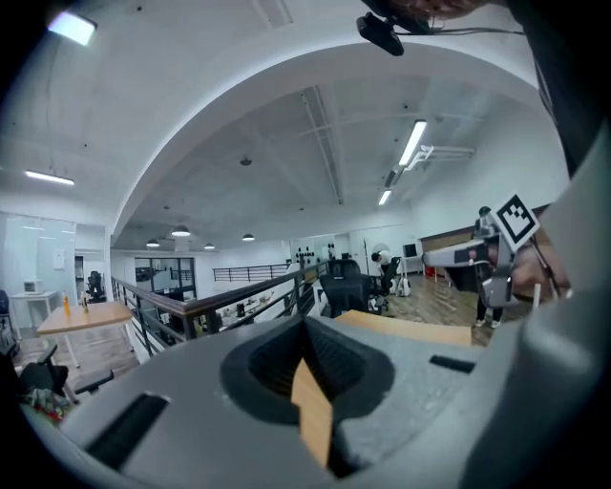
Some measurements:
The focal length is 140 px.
how far past the spot at (353, 129) is the spot at (314, 237), depth-wise
=> 3.32 metres
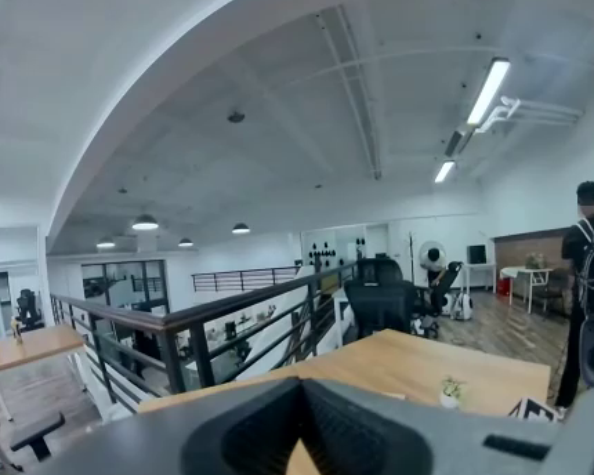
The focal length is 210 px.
how far past the spot at (149, 160) is the spot at (406, 166), depth-wise
=> 1.26 metres
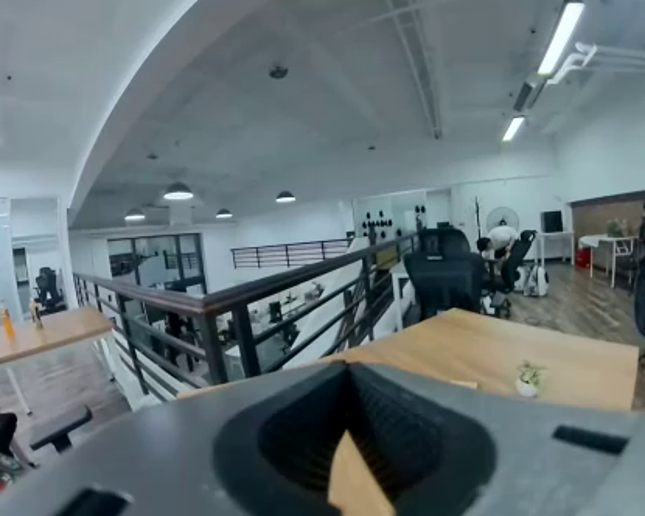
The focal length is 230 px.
how far past the spot at (487, 114) is the spot at (409, 167), depth-wise
=> 1.36 metres
